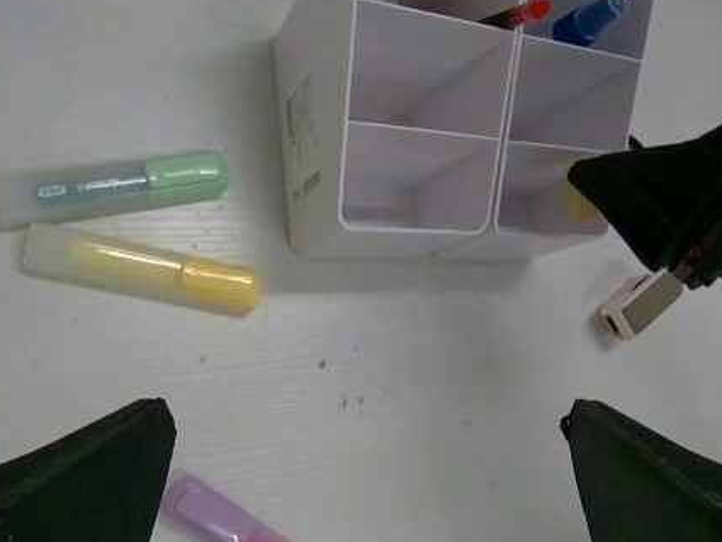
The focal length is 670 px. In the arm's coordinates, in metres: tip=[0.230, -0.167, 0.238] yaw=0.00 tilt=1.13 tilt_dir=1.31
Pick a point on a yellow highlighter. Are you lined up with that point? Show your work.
Yellow highlighter: at (60, 254)
Where the gripper would land if lowered straight down: (176, 440)
Gap right in the picture: about -0.062 m
Gap up in the picture: about 0.090 m
Picture right, in the arm's axes = (cos(yaw), sin(yaw)) = (cos(0.00), sin(0.00)) = (1.000, 0.000)
Picture up, in the arm's axes = (-sin(yaw), cos(yaw)) = (0.000, 1.000)
Move = gap right * picture right + gap up * picture up = -0.062 * (1.000, 0.000) + 0.090 * (0.000, 1.000) = (-0.062, 0.090) m
Goal = tip + move = (0.230, -0.167) + (-0.062, 0.090) = (0.168, -0.077) m
Length of the move = sqrt((-0.062)^2 + 0.090^2) = 0.109 m
Lined up (within 0.02 m)? 0.109 >= 0.02, so no
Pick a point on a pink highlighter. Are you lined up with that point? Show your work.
Pink highlighter: at (196, 505)
Where the gripper would land if lowered straight down: (176, 440)
Gap right in the picture: about 0.011 m
Gap up in the picture: about -0.033 m
Picture right, in the arm's axes = (cos(yaw), sin(yaw)) = (cos(0.00), sin(0.00)) = (1.000, 0.000)
Picture up, in the arm's axes = (-sin(yaw), cos(yaw)) = (0.000, 1.000)
Move = gap right * picture right + gap up * picture up = 0.011 * (1.000, 0.000) + (-0.033) * (0.000, 1.000) = (0.011, -0.033) m
Goal = tip + move = (0.230, -0.167) + (0.011, -0.033) = (0.241, -0.200) m
Length of the move = sqrt(0.011^2 + (-0.033)^2) = 0.035 m
Lined up (within 0.02 m)? 0.035 >= 0.02, so no
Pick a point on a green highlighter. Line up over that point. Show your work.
Green highlighter: at (112, 187)
Where the gripper would land if lowered straight down: (176, 440)
Gap right in the picture: about -0.041 m
Gap up in the picture: about 0.126 m
Picture right, in the arm's axes = (cos(yaw), sin(yaw)) = (cos(0.00), sin(0.00)) = (1.000, 0.000)
Picture up, in the arm's axes = (-sin(yaw), cos(yaw)) = (0.000, 1.000)
Move = gap right * picture right + gap up * picture up = -0.041 * (1.000, 0.000) + 0.126 * (0.000, 1.000) = (-0.041, 0.126) m
Goal = tip + move = (0.230, -0.167) + (-0.041, 0.126) = (0.189, -0.041) m
Length of the move = sqrt((-0.041)^2 + 0.126^2) = 0.133 m
Lined up to begin with (within 0.02 m)? 0.133 >= 0.02, so no
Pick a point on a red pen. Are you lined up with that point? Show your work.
Red pen: at (535, 9)
Where the gripper would land if lowered straight down: (176, 440)
Gap right in the picture: about 0.133 m
Gap up in the picture: about 0.207 m
Picture right, in the arm's axes = (cos(yaw), sin(yaw)) = (cos(0.00), sin(0.00)) = (1.000, 0.000)
Picture up, in the arm's axes = (-sin(yaw), cos(yaw)) = (0.000, 1.000)
Move = gap right * picture right + gap up * picture up = 0.133 * (1.000, 0.000) + 0.207 * (0.000, 1.000) = (0.133, 0.207) m
Goal = tip + move = (0.230, -0.167) + (0.133, 0.207) = (0.363, 0.040) m
Length of the move = sqrt(0.133^2 + 0.207^2) = 0.246 m
Lined up (within 0.02 m)? 0.246 >= 0.02, so no
